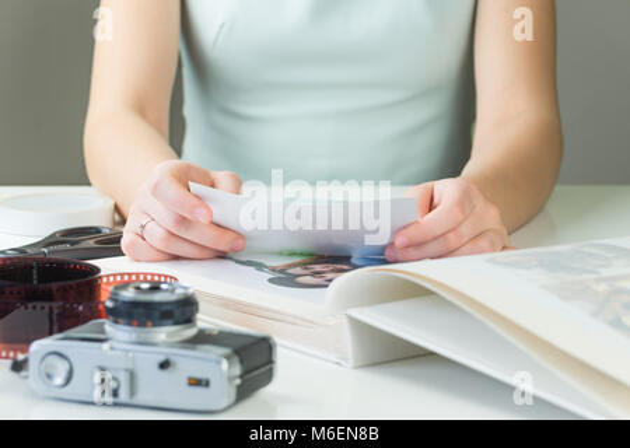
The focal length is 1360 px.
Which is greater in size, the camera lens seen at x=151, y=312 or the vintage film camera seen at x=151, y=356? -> vintage film camera
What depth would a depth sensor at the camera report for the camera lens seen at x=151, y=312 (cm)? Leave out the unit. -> 69.8
